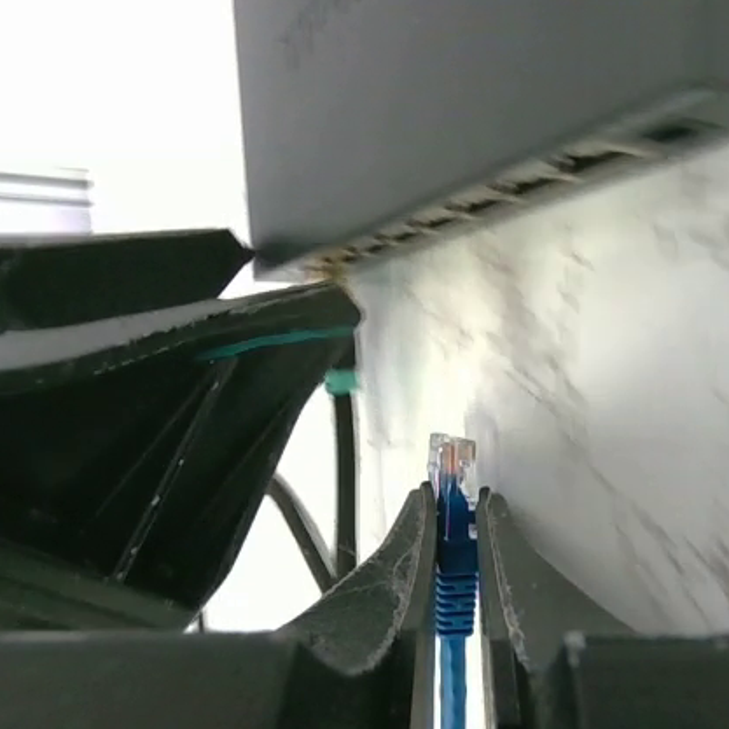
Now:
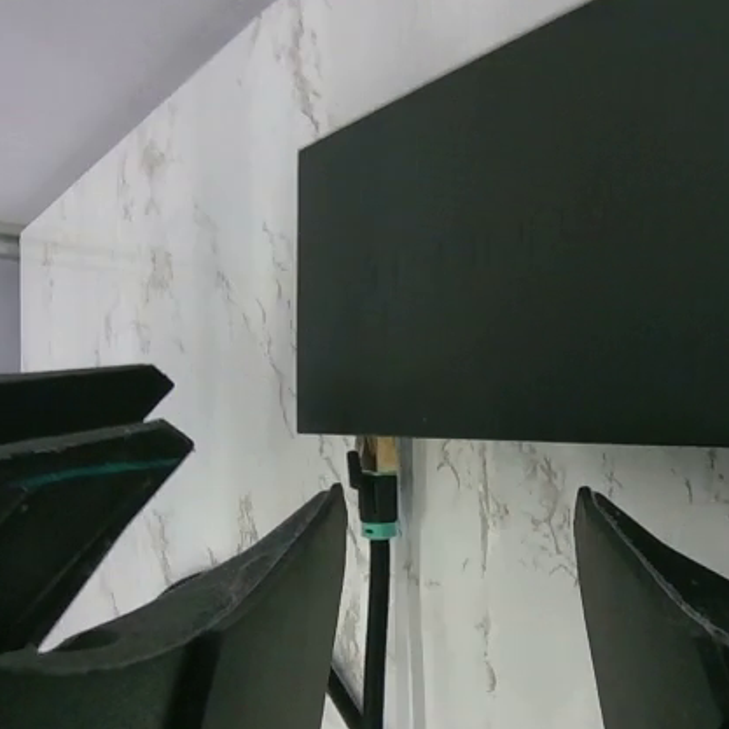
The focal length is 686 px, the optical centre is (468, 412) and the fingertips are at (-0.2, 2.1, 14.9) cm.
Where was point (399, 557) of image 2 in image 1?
[368, 416]
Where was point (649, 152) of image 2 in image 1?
out of view
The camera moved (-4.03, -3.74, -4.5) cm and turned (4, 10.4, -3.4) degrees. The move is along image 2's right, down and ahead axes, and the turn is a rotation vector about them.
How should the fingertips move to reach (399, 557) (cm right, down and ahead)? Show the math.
In image 1: (368, 416)
Lens distortion: small
With the camera's turn undone = (368, 416) rotated by (-4, -10.4, 3.4) degrees = (234, 455)
Disparity in x = 234 − 399 = -165 px
Pixels from centre = 234 − 468 = -234 px
Depth = (focal length × move right − pixels from centre × move ahead) / disparity = (686 × (-4.03) − (-234) × (-4.5)) / (-165) = (-2764.58 − 1053) / (-165) = -3817.58 / (-165) = 23.1 cm
Right of the camera = (x − centre x) × depth / focal length = (399 − 468) × 23.1 / 686 = -2.3 cm
Down from the camera = (y − centre y) × depth / focal length = (557 − 412) × 23.1 / 686 = 4.9 cm
From the fingertips = (right, down, depth) − fingertips = (-2.3, 4.9, 23.1) − (-0.2, 2.1, 14.9) = (-2.1, 2.8, 8.2) cm
Would the fingertips close on that exact spot? no
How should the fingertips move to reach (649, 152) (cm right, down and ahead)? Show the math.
In image 1: out of view, so can't triangulate
Estimated depth ≈ 14.1 cm
Right of the camera = (x − centre x) × depth / focal length = (649 − 468) × 14.1 / 686 = 3.7 cm
Down from the camera = (y − centre y) × depth / focal length = (152 − 412) × 14.1 / 686 = -5.3 cm
From the fingertips = (right, down, depth) − fingertips = (3.7, -5.3, 14.1) − (-0.2, 2.1, 14.9) = (3.9, -7.4, -0.8) cm
Would the fingertips close on that exact spot? no
